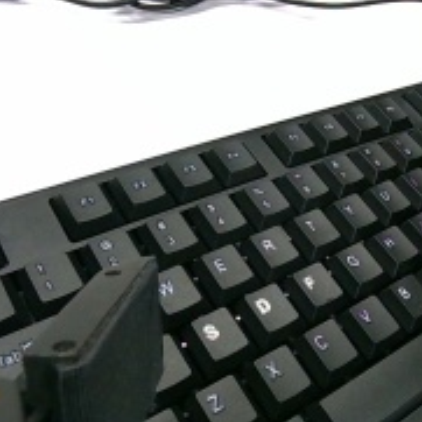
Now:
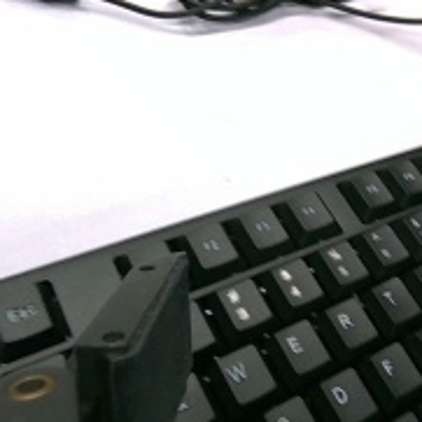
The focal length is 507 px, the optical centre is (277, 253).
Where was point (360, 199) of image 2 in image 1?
[283, 146]
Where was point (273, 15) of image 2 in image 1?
[207, 5]
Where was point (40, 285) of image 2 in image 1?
out of view
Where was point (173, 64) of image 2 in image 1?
[111, 47]
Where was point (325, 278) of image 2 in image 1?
[250, 212]
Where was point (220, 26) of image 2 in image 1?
[156, 15]
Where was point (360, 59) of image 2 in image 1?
[290, 40]
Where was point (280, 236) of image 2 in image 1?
[207, 177]
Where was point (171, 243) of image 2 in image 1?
[104, 186]
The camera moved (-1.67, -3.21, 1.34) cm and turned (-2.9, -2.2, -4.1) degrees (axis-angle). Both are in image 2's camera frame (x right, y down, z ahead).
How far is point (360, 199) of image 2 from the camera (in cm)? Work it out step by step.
In image 1: (283, 146)
Lens distortion: small
With the camera's turn undone = (283, 146) rotated by (2.9, 2.2, 4.1) degrees = (311, 120)
Disparity in y = 120 - 199 = -79 px
Pixels from centre = 120 - 253 = -133 px
Depth = (focal length · move down - pixels from centre · move ahead) / disparity = (507 · (-3.21) - (-133) · 1.34) / (-79) = (-1627.47 - (-178.22)) / (-79) = -1449.25 / (-79) = 18.3 cm
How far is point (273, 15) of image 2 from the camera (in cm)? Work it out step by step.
In image 1: (207, 5)
Lens distortion: small
With the camera's turn undone = (207, 5) rotated by (2.9, 2.2, 4.1) degrees = (244, -30)
Disparity in y = -30 - 15 = -45 px
Pixels from centre = -30 - 253 = -283 px
Depth = (focal length · move down - pixels from centre · move ahead) / disparity = (507 · (-3.21) - (-283) · 1.34) / (-45) = (-1627.47 - (-379.22)) / (-45) = -1248.25 / (-45) = 27.7 cm
